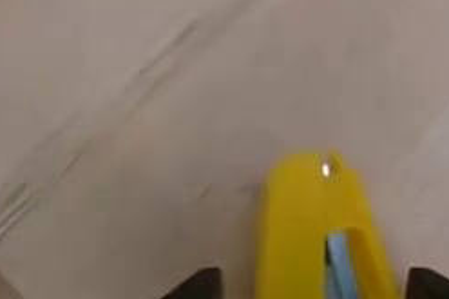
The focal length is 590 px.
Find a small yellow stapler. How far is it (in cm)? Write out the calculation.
Location: (305, 290)
Opposite edges: (253, 291), (383, 244)
Size in pixels = √((383 - 253)² + (291 - 244)²) = 138 px
Physical size ≈ 2.4 cm
Distance = focal length · physical size / size in pixels = 590 · 2.4 / 138 = 10.3 cm
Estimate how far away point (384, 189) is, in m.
0.11
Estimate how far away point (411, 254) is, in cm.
11.2
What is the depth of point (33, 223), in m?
0.11
